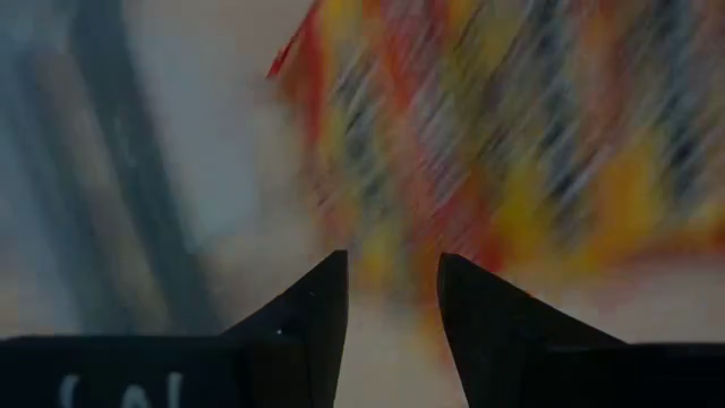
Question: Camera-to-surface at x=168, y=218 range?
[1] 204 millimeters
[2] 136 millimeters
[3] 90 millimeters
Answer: [1]

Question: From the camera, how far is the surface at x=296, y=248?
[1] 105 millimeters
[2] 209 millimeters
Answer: [2]

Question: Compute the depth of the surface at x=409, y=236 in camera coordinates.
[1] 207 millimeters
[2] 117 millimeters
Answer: [1]

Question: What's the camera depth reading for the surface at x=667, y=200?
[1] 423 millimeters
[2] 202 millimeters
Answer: [2]

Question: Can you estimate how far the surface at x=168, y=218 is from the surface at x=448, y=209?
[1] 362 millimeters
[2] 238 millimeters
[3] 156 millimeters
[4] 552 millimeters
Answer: [3]

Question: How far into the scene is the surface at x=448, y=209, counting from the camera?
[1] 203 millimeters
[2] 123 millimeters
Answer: [1]

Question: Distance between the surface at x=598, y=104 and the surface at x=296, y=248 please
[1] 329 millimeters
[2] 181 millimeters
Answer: [2]

